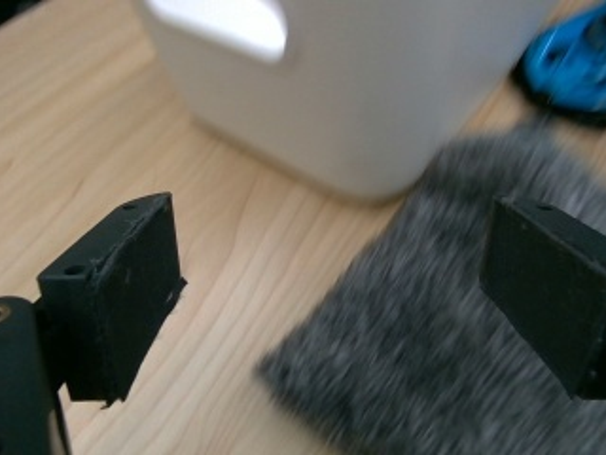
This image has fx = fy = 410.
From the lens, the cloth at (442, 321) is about 6 in away.
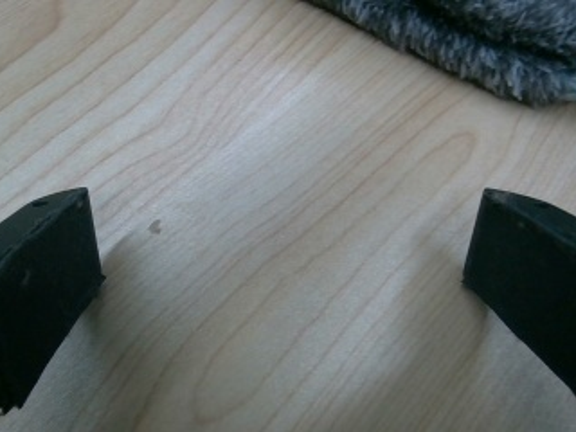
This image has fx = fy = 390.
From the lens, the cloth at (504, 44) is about 5 in away.
